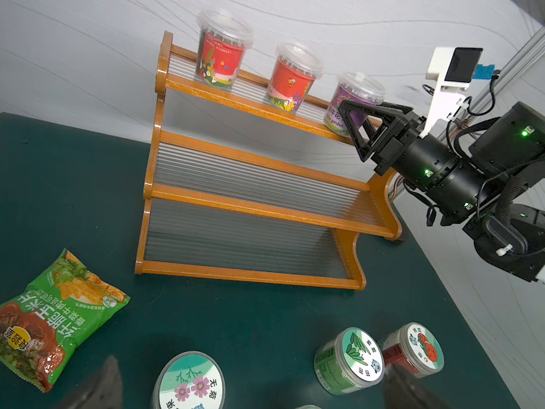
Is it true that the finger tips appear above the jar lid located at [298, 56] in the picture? No.
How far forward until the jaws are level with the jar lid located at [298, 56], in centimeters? Something like 34.0 cm.
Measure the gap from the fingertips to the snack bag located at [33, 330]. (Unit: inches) It's 14.4 in.
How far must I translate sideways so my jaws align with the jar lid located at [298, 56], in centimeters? That's 5.9 cm to the right.
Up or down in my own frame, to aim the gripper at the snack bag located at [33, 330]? Go down.
